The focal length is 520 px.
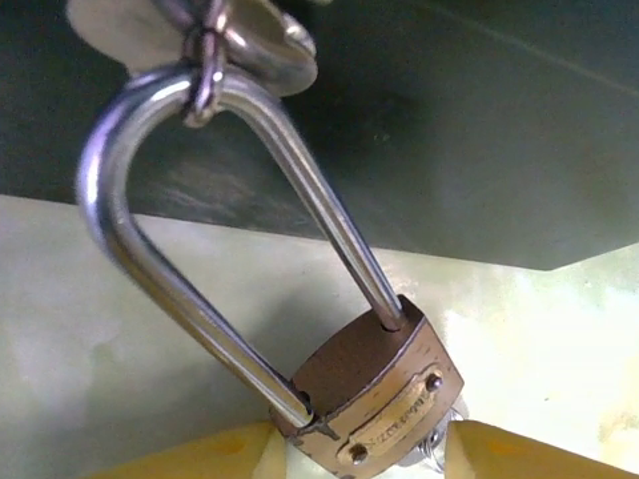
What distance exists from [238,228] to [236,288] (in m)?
0.012

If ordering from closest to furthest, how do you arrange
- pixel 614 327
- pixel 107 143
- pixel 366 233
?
pixel 107 143 < pixel 366 233 < pixel 614 327

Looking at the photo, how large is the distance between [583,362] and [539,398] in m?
0.022

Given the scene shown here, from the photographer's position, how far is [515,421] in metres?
0.125

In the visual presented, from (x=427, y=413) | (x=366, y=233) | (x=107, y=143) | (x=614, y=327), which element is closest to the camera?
(x=107, y=143)

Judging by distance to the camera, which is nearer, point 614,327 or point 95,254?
point 95,254

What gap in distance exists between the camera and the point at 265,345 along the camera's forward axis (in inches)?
4.10

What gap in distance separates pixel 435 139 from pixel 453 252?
0.056m

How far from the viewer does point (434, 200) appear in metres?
0.097

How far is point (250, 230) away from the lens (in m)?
0.110

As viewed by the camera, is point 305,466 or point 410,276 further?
point 410,276

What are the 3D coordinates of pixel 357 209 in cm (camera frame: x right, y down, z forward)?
(0.7, -0.6, 9.9)

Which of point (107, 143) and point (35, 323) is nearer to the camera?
point (107, 143)

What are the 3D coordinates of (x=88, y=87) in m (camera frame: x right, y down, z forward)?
(-0.027, -0.018, 0.065)

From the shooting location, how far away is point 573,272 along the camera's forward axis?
0.150 m

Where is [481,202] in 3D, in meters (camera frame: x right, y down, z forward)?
(0.031, -0.007, 0.098)

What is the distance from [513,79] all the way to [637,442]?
0.424ft

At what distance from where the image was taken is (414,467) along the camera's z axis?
0.110 meters

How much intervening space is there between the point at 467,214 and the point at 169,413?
6.8cm

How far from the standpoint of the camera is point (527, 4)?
5.2cm

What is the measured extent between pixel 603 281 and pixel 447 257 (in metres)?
0.062

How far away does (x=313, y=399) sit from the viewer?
82 mm

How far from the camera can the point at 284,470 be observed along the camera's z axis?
79 millimetres
